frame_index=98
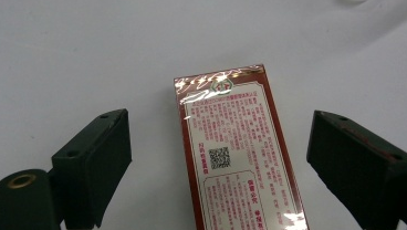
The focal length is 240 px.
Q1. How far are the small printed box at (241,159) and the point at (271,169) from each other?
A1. About 1.7 cm.

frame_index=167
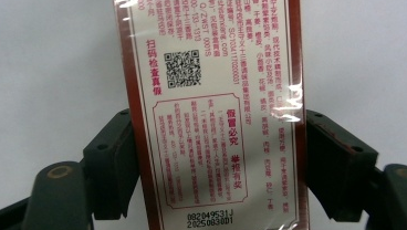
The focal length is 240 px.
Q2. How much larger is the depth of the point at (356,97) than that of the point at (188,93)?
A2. About 3.6 cm.

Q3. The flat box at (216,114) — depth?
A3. About 7.3 cm.

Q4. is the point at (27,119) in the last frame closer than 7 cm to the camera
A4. No.

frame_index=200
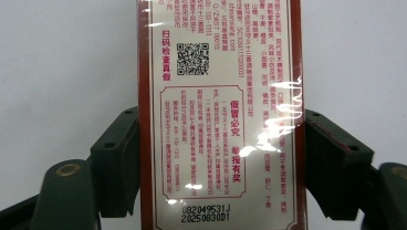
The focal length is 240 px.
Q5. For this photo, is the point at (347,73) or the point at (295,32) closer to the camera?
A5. The point at (295,32).

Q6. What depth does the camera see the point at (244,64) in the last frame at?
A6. About 7.5 cm.

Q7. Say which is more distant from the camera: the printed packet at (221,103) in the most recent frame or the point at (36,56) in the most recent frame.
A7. The point at (36,56) in the most recent frame.

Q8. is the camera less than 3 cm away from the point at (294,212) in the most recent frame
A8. No.

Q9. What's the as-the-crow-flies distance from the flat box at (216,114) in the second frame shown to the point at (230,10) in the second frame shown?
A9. About 3.0 cm.

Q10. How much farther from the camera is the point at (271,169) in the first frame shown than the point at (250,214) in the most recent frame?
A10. 5.8 cm.

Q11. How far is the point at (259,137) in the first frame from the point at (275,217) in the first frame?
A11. About 4.3 cm.

